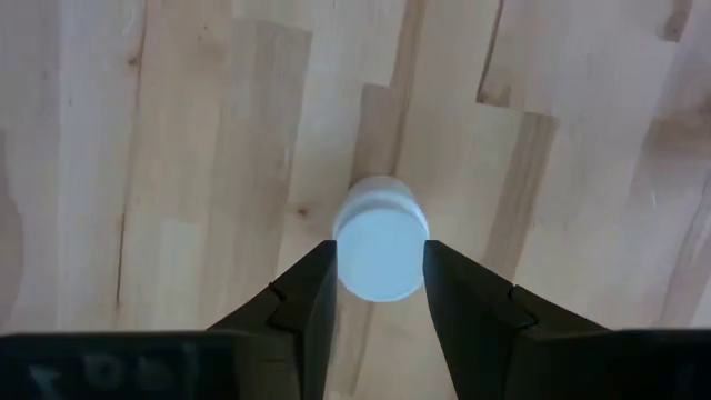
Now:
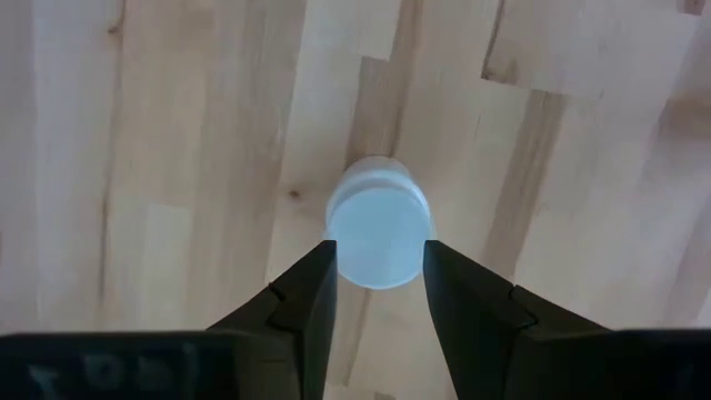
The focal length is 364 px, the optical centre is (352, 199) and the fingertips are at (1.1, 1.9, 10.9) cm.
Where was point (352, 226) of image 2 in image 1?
[357, 245]
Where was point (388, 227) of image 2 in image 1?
[390, 244]
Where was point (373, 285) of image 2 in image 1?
[376, 298]
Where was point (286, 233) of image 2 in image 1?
[293, 249]
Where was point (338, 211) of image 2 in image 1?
[343, 230]
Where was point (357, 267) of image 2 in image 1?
[361, 280]
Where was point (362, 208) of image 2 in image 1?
[366, 228]
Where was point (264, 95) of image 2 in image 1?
[273, 119]
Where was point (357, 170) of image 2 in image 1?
[361, 189]
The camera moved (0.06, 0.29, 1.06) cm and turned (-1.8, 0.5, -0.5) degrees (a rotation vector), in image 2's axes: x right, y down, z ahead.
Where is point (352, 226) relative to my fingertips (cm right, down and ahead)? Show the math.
Same point in image 1: (357, 245)
Lens distortion: small
Without the rotation = (357, 245) rotated by (1.8, -0.5, 0.5) degrees = (353, 233)
Parallax in y = 233 - 226 = 7 px, too small to triangulate
Estimated depth: about 11.6 cm
Right of the camera = (x - centre x) * depth / focal length = (352 - 352) * 11.6 / 364 = 0.0 cm
Down from the camera = (y - centre y) * depth / focal length = (226 - 199) * 11.6 / 364 = 0.9 cm
From the fingertips = (right, down, depth) - fingertips = (0.0, 0.9, 11.6) - (1.1, 1.9, 10.9) = (-1.1, -1.0, 0.7) cm
If I closed now, would that point be between the fingertips? maybe
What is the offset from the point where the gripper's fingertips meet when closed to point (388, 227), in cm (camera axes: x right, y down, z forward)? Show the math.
Same point in image 1: (390, 244)
Lens distortion: small
Without the rotation = (390, 244) rotated by (1.8, -0.5, 0.5) degrees = (386, 233)
Parallax in y = 233 - 227 = 6 px, too small to triangulate
Estimated depth: about 11.6 cm
Right of the camera = (x - centre x) * depth / focal length = (388 - 352) * 11.6 / 364 = 1.1 cm
Down from the camera = (y - centre y) * depth / focal length = (227 - 199) * 11.6 / 364 = 0.9 cm
From the fingertips = (right, down, depth) - fingertips = (1.1, 0.9, 11.6) - (1.1, 1.9, 10.9) = (0.0, -1.0, 0.7) cm
If I closed now, would that point be between the fingertips? maybe
